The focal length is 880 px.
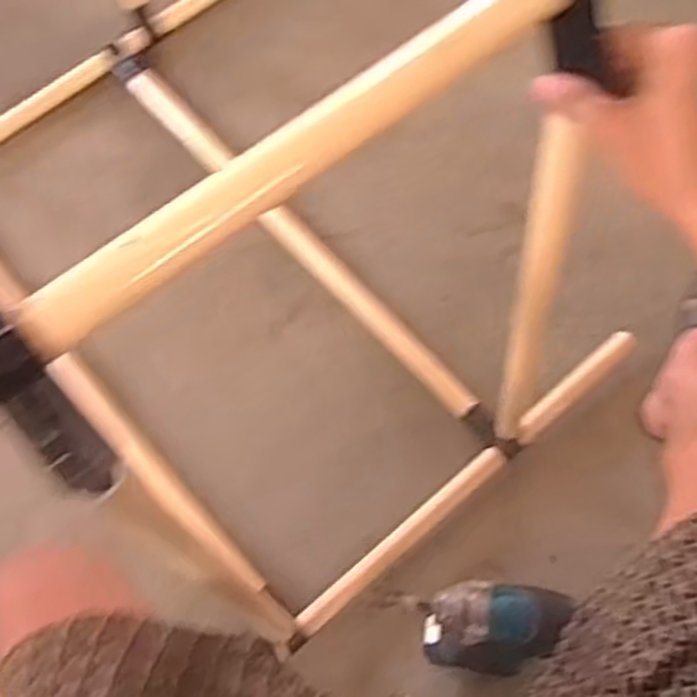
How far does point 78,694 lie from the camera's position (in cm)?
55.1

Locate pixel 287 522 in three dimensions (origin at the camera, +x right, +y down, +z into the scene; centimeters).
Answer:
(-7.5, 21.7, 107.9)

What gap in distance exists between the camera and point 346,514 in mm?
1077

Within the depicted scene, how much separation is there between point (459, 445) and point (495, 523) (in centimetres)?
10.7

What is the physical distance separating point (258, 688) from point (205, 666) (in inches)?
1.66

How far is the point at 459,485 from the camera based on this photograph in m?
1.056

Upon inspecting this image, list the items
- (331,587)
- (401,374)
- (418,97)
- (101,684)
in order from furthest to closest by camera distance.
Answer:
(401,374) → (331,587) → (101,684) → (418,97)

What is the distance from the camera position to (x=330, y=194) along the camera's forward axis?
128.3 centimetres

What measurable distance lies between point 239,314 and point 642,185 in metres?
0.822

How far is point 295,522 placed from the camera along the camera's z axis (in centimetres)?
107.8

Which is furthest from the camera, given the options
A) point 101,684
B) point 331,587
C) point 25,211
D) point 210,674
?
point 25,211

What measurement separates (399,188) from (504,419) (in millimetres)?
456

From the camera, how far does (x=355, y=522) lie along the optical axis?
106.9 centimetres

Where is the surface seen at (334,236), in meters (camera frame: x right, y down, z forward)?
(-0.018, -0.157, 1.290)

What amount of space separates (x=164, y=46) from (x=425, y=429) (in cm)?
72.1

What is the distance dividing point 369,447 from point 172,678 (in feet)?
1.863

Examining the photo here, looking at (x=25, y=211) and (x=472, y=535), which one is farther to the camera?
(x=25, y=211)

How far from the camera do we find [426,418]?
110.5cm

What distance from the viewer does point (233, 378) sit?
46.41 inches

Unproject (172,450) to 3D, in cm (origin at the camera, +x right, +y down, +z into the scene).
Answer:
(-22.3, 13.2, 111.9)

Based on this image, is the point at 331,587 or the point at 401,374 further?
the point at 401,374

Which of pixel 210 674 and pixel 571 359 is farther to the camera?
pixel 571 359

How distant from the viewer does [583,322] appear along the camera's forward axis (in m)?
1.145
